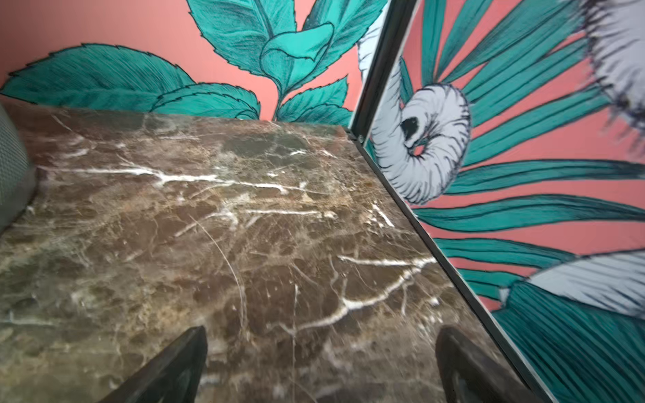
proximity winner pixel x=139, y=320 vs pixel x=342, y=124 ... pixel x=139, y=320
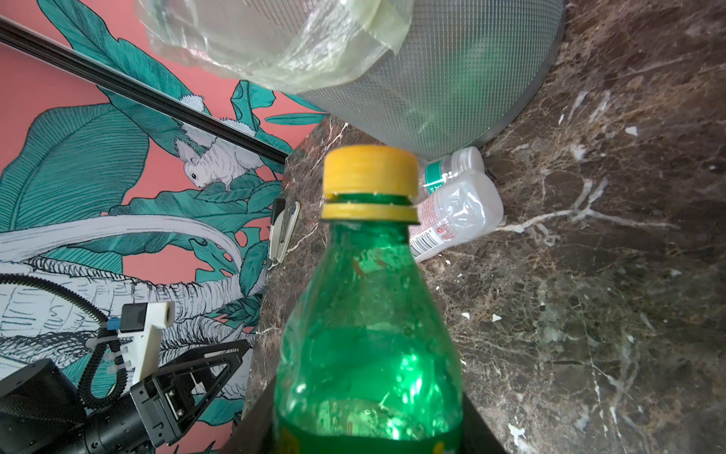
proximity winner pixel x=236, y=354 vs pixel x=340, y=165 ... pixel x=340, y=165
